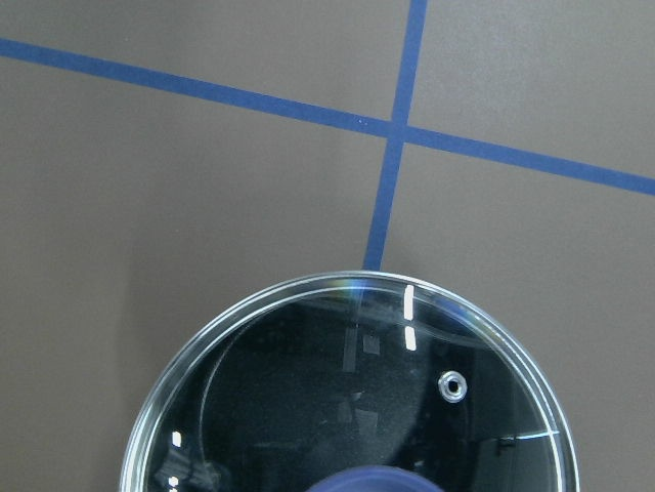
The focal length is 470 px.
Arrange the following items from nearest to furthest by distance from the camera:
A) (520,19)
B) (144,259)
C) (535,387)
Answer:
(535,387) → (144,259) → (520,19)

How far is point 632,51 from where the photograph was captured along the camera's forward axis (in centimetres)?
29.1

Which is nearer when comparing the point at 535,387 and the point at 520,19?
the point at 535,387

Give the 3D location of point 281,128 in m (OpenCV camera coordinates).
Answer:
(-0.026, -0.069, 0.274)

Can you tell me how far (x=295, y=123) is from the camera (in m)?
0.275

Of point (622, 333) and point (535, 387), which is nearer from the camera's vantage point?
point (535, 387)

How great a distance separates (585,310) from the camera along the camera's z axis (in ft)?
0.925

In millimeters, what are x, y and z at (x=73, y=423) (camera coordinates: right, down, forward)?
(-139, 96, 258)

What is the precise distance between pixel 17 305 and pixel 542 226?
0.302 metres

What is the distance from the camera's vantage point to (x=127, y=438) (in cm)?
26.0

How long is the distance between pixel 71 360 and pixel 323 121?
19.4cm

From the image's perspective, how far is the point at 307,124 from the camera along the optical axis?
10.83 inches

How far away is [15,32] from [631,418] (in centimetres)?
42.1

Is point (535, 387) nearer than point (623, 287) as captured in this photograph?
Yes

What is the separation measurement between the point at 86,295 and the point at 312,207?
0.134 metres

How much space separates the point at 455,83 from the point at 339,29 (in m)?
0.076

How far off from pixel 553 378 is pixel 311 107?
0.213 meters

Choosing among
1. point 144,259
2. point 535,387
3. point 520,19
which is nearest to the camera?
point 535,387

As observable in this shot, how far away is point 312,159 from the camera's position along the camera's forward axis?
0.274 m

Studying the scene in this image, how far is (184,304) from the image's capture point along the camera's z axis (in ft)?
0.871

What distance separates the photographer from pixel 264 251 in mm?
270

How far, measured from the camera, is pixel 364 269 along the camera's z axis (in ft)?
0.900

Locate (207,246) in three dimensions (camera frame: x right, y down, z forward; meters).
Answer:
(-0.068, -0.001, 0.268)
